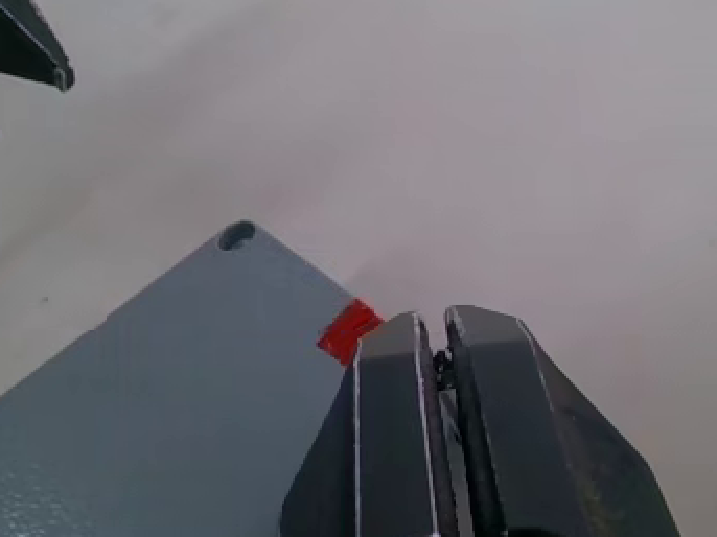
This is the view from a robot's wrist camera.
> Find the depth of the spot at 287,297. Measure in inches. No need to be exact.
5
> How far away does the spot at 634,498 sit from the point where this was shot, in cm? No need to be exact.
6
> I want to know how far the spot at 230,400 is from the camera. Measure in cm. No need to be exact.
12
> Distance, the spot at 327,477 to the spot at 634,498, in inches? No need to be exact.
1
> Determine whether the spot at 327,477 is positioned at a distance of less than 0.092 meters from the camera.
yes
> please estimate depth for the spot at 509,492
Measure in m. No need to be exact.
0.06
